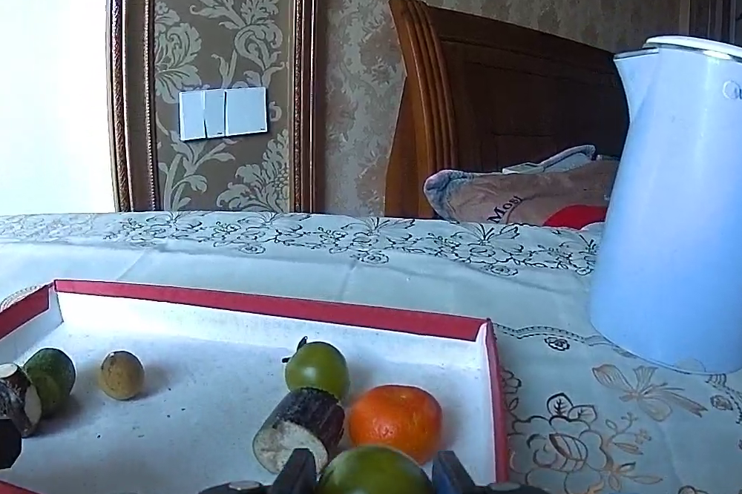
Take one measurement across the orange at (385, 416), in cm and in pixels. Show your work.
True size ≈ 4.3 cm
Endpoints: (351, 406), (441, 432)
Apparent size = √((441 − 351)² + (432 − 406)²) = 94 px
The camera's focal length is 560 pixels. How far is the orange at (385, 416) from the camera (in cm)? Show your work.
Distance = focal length × true size ÷ apparent size = 560 × 4.3 ÷ 94 = 25.6 cm
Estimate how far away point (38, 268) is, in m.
0.47
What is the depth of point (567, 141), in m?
1.52
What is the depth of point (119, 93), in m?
0.79
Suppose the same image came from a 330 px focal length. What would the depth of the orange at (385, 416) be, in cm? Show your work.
Distance = focal length × true size ÷ apparent size = 330 × 4.3 ÷ 94 = 15.1 cm
